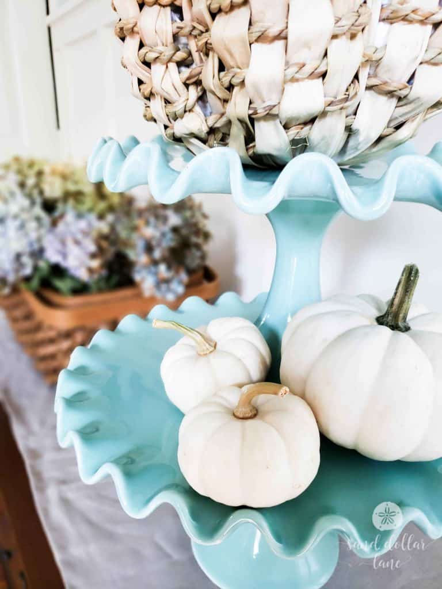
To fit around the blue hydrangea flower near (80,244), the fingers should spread 0.081 m.
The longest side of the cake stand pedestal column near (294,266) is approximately 0.126 m.
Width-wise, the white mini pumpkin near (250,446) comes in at 0.074 m.
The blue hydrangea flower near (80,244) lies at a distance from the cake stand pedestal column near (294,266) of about 0.360 m.
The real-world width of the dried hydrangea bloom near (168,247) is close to 0.086 m.
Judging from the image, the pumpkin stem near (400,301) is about 0.040 m long.
